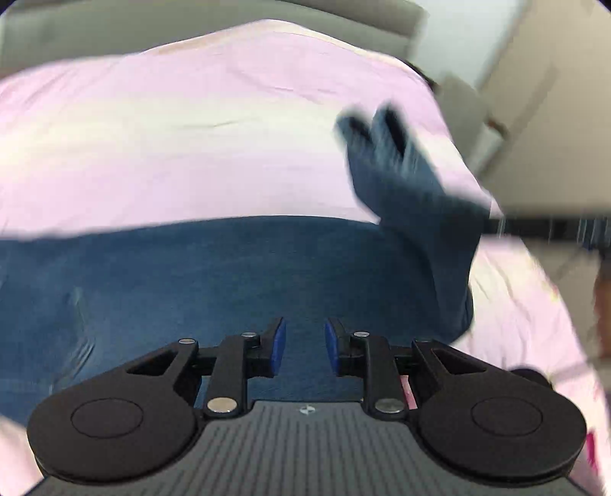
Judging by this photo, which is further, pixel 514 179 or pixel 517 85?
pixel 514 179

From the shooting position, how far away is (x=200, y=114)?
47.6cm

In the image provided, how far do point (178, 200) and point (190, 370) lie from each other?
301 mm

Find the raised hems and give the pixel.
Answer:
(386,160)

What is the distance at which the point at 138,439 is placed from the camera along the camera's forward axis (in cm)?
4.2

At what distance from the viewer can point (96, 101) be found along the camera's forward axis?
395 millimetres

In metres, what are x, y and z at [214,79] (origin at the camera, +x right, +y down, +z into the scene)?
(-0.235, -0.435, 0.575)

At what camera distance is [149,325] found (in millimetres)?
223

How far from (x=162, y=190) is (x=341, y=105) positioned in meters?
0.566

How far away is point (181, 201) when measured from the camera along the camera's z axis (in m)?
0.328

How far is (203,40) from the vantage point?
67.9 cm

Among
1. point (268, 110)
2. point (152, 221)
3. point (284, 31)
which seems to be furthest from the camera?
point (284, 31)

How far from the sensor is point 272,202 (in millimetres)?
374

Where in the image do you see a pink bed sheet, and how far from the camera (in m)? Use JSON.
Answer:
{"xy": [183, 130], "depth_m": 0.433}

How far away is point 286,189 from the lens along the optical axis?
40.3 centimetres

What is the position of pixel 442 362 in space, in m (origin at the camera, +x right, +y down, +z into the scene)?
(0.045, 0.037, 0.084)

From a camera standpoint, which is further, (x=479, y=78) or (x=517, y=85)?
(x=479, y=78)

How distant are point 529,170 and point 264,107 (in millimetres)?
1498

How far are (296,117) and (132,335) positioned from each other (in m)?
0.546
